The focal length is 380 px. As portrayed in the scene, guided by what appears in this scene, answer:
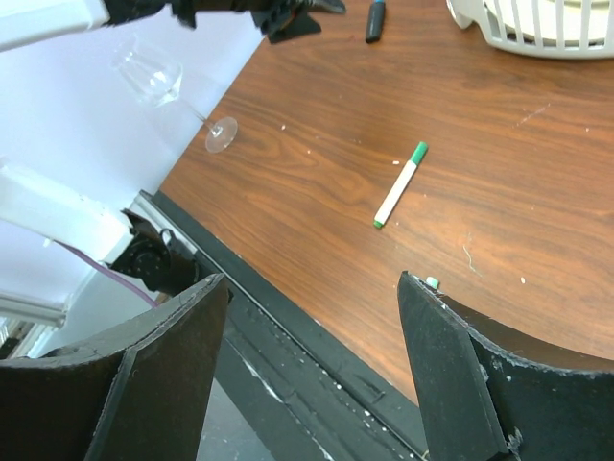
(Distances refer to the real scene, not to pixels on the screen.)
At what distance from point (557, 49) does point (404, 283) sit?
1.371 feet

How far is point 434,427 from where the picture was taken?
10.5cm

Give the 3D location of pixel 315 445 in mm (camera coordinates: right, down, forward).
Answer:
(0, 225, 404)

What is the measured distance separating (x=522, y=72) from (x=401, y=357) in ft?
1.202

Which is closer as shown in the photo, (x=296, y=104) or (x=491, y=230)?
(x=491, y=230)

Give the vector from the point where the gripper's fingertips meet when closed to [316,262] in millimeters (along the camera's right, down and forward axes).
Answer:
(3, 17, 351)

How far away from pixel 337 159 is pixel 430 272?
0.223 meters

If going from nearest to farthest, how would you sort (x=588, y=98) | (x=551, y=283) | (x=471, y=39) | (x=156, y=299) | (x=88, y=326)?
(x=551, y=283)
(x=588, y=98)
(x=471, y=39)
(x=156, y=299)
(x=88, y=326)

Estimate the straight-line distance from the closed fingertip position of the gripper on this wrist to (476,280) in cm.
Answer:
29.4

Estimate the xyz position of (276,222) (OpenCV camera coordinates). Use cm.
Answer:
(-5.7, -2.1, 56.5)

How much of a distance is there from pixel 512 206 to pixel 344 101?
0.308 meters

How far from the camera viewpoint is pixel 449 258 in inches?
16.21

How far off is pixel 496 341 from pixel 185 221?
662 mm

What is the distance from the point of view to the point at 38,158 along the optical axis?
651 mm

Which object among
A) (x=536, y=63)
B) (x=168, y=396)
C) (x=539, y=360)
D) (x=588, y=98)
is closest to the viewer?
(x=539, y=360)

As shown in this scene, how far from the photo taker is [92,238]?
0.451m

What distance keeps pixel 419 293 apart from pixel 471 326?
29 mm

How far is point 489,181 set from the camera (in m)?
0.421

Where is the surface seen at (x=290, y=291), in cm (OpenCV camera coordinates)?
(-3.3, 7.3, 50.4)

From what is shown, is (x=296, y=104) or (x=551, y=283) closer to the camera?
(x=551, y=283)

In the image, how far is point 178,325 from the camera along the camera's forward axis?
9.6 cm

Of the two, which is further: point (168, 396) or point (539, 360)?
point (168, 396)

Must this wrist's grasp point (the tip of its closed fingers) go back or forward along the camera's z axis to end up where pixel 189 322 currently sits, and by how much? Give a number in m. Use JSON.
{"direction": "back", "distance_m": 0.046}

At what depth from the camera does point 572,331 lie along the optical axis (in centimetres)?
33.1

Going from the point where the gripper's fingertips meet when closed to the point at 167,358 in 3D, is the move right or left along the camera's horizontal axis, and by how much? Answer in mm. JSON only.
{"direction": "left", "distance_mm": 33}

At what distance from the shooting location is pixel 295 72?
683mm

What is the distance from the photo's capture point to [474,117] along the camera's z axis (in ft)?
1.512
